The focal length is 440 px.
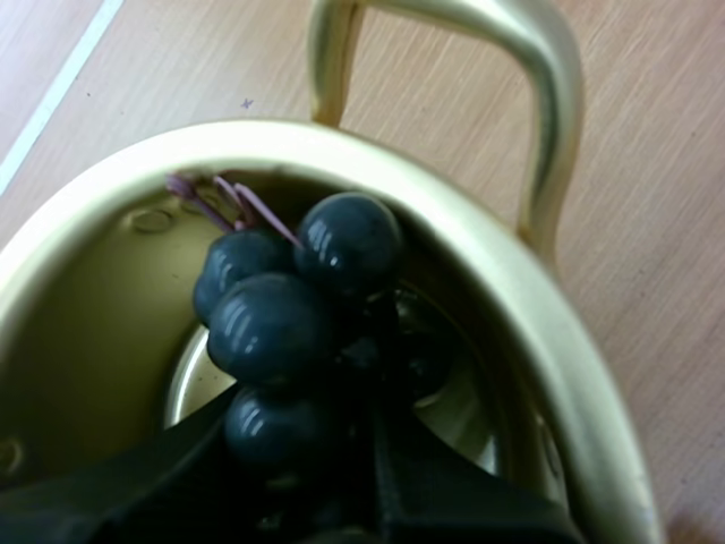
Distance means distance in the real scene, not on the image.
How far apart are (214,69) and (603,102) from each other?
0.149m

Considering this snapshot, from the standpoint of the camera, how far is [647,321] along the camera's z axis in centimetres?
12.5

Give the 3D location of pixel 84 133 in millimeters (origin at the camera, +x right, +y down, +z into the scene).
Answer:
(-130, -66, 201)

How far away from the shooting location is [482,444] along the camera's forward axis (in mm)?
129

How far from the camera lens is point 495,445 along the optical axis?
12.7 centimetres

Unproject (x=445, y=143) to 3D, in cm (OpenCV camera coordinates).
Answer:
(2.7, -4.5, 14.9)

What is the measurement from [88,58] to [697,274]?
26.1 cm

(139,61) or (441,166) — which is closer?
(441,166)

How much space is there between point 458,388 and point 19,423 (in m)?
0.123

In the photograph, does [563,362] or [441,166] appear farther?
[441,166]

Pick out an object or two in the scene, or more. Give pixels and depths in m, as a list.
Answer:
- gold pot [544, 339]: 0.065 m

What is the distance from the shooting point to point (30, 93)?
0.214m

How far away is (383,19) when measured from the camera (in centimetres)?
16.2

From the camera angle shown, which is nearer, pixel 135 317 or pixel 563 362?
pixel 563 362

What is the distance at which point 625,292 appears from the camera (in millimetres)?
128

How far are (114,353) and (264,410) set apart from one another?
8.1 cm

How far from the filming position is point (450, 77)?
0.152 meters

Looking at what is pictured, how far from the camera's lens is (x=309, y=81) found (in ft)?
0.544
